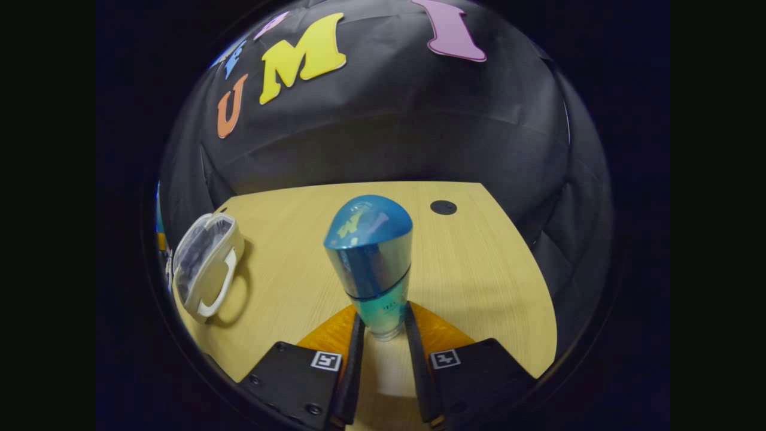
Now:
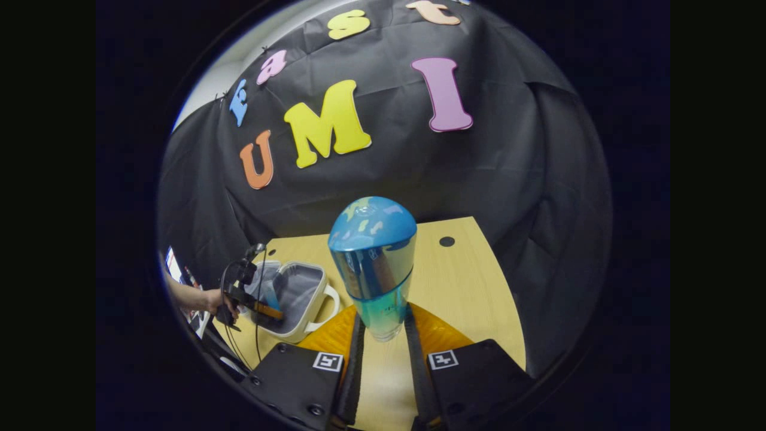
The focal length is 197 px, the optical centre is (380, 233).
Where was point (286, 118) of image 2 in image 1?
[263, 57]
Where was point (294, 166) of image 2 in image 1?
[257, 103]
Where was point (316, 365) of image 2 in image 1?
on the gripper
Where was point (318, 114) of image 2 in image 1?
[294, 44]
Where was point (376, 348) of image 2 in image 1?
hidden
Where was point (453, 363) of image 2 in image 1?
on the gripper
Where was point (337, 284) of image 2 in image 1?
[260, 242]
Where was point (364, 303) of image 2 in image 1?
on the gripper
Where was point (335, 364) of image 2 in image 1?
on the gripper
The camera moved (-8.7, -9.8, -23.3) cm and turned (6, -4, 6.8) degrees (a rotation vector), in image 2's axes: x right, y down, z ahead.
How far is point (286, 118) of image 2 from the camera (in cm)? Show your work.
Match in image 1: (263, 57)
Lens distortion: too large to triangulate
Depth by eye: about 61.8 cm
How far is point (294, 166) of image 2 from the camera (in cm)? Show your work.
Match in image 1: (257, 103)
Lens distortion: too large to triangulate
Depth by eye: about 75.6 cm
